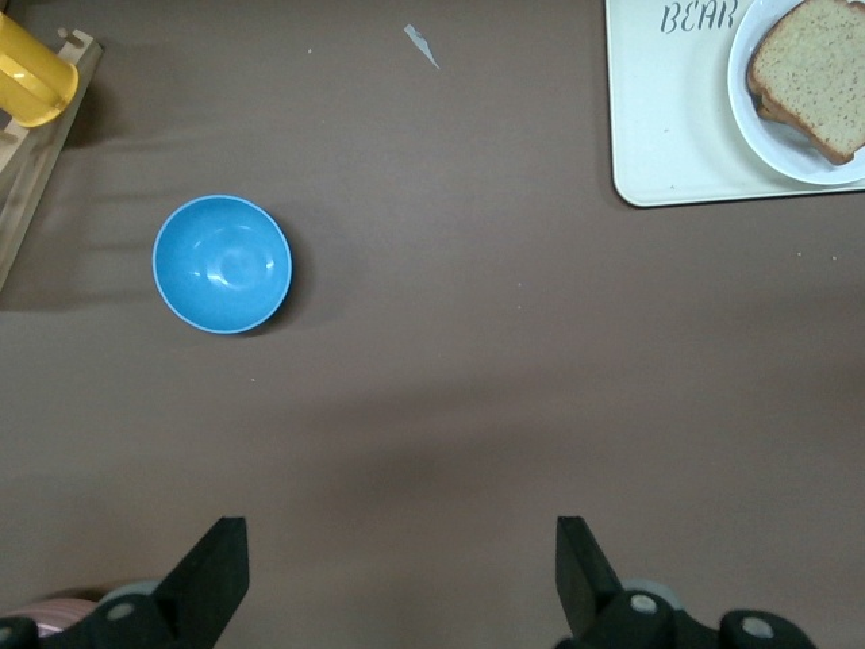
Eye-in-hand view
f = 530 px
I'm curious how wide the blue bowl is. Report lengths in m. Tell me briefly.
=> Edge to edge, the blue bowl spans 0.130 metres.
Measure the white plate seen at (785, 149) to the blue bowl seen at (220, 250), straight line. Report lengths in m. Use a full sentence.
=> The real-world distance between the white plate seen at (785, 149) and the blue bowl seen at (220, 250) is approximately 0.610 metres.
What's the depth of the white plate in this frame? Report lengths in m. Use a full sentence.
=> Looking through the camera, the white plate is about 0.557 metres away.
